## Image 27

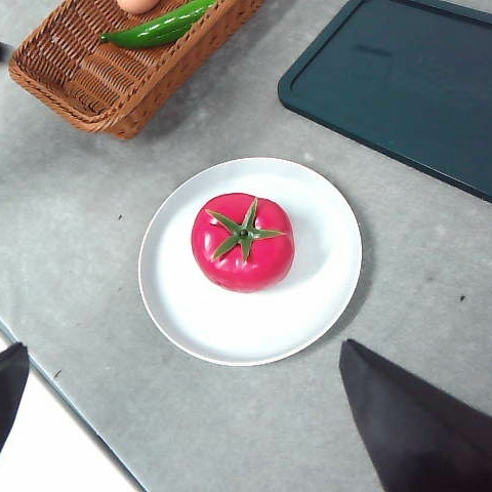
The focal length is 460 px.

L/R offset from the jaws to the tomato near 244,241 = Right by 43 mm
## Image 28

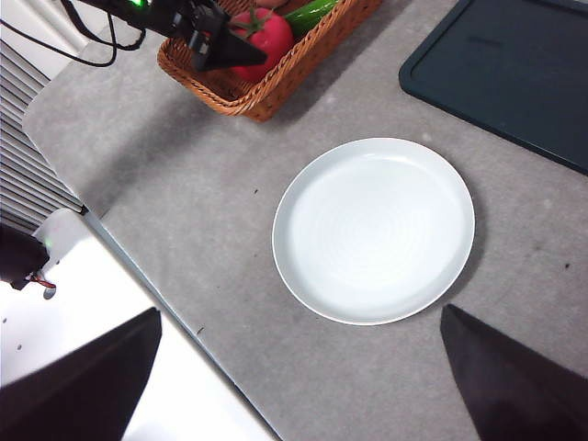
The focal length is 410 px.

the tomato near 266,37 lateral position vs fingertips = Left by 39 mm
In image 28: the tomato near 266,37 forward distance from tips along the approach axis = 399 mm
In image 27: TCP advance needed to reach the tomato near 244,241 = 209 mm
